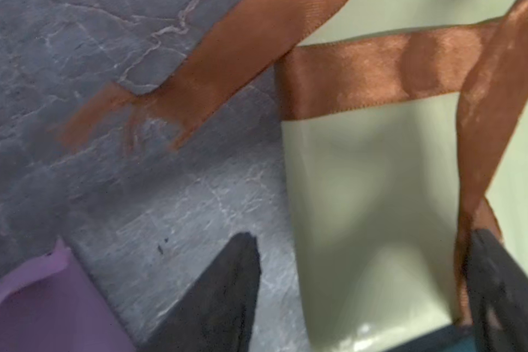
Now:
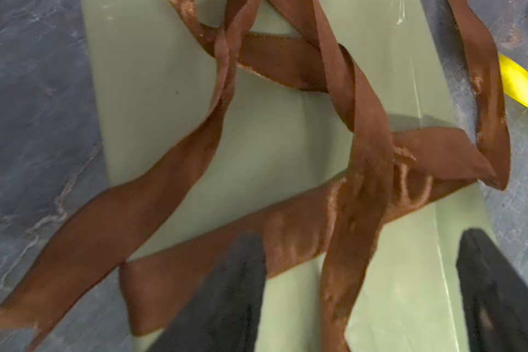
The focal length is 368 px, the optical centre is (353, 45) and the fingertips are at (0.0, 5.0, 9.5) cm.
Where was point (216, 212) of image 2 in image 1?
[374, 22]
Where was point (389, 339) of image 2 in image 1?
out of view
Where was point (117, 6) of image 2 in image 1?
out of view
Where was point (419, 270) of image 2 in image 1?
out of view
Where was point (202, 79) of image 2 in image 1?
out of view
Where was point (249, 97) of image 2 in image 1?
out of view
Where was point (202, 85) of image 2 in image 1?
out of view
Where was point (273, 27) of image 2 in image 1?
out of view
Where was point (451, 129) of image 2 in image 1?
out of view
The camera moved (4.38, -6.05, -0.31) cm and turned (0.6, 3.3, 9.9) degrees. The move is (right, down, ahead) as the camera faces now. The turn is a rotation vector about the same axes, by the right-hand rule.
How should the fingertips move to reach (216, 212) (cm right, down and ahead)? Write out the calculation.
Match in image 1: (374, 22)
Lens distortion: small
Corrected for the turn = (374, 22) rotated by (-0.6, -3.3, -9.9) degrees = (349, 24)
Shift in y = 24 - 212 = -188 px
Pixels from centre = 24 - 45 = -21 px
Depth = (focal length * move down - pixels from centre * move ahead) / shift = (368 * (-6.05) - (-21) * (-0.31)) / (-188) = (-2226.4 - 6.51) / (-188) = -2232.91 / (-188) = 11.9 cm
Right of the camera: about -4.5 cm
Down from the camera: about 5.1 cm
From the fingertips = (right, down, depth) - fingertips = (-4.5, 5.1, 11.9) - (0.0, 5.0, 9.5) = (-4.5, 0.1, 2.4) cm
Between the fingers? no
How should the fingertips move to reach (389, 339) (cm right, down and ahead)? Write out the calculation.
Match in image 1: out of view, so can't triangulate
Depth: about 13.1 cm
Right of the camera: about 1.3 cm
Down from the camera: about 9.8 cm
From the fingertips = (right, down, depth) - fingertips = (1.3, 9.8, 13.1) - (0.0, 5.0, 9.5) = (1.3, 4.8, 3.6) cm
Between the fingers? no
